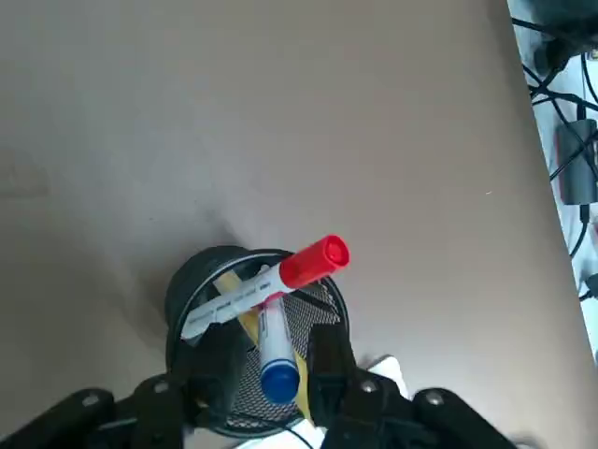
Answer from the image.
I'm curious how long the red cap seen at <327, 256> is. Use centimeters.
around 3.3cm
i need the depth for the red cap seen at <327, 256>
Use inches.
around 5.7in
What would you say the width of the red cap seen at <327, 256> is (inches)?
around 0.5in
